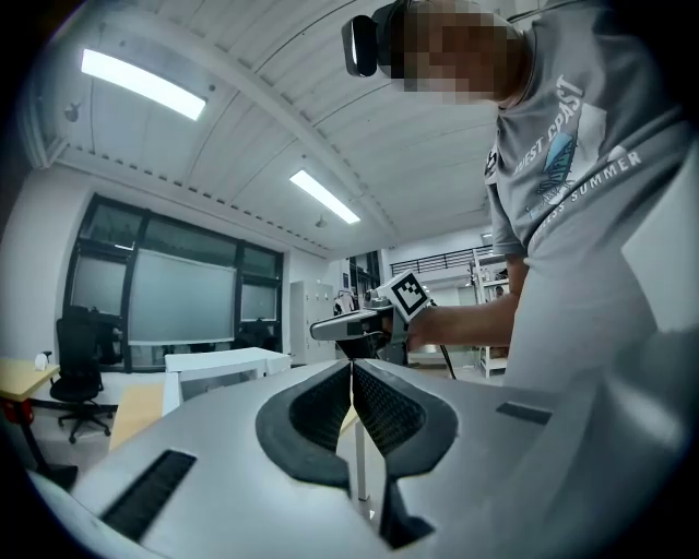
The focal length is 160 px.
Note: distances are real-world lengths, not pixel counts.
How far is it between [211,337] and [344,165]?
3.302 m

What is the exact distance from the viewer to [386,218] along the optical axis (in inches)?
121.07

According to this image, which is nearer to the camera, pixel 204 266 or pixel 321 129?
pixel 321 129

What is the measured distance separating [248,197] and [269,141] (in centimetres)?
112.3

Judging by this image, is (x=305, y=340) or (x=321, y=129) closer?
(x=321, y=129)

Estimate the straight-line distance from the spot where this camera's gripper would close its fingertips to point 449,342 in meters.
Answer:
0.228

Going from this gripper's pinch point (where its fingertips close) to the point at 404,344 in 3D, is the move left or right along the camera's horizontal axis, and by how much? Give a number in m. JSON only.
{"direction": "right", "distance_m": 0.078}

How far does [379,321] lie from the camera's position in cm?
24.9

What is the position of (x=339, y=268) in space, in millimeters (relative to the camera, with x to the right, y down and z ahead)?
(-389, -336, 5128)

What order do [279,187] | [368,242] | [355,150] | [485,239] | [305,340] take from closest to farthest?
[355,150] < [279,187] < [305,340] < [368,242] < [485,239]

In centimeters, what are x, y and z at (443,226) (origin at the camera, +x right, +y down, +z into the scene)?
(195.8, -111.1, 315.9)

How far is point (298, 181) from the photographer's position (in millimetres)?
1640

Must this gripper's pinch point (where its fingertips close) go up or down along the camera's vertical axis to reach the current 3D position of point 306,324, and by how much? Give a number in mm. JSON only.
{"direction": "down", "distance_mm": 831}

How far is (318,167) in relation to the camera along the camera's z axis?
187.7cm

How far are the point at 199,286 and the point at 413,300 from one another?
321.2 cm

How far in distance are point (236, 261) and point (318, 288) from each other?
5.689 ft

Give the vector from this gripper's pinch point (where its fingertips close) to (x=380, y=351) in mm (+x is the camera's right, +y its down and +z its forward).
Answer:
(40, 67, 149)

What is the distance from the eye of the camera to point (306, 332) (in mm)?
2996

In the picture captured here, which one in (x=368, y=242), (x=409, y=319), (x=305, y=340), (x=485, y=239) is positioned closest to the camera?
(x=409, y=319)

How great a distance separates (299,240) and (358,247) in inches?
57.95

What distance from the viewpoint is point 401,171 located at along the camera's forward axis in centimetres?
199.7

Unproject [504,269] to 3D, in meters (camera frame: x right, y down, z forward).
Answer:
(2.783, -0.176, 2.390)

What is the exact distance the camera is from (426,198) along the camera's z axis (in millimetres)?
2552

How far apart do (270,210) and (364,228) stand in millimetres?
1965

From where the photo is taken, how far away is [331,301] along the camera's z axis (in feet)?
12.410

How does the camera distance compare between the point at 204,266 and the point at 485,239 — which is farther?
the point at 485,239

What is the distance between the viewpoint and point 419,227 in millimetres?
3432
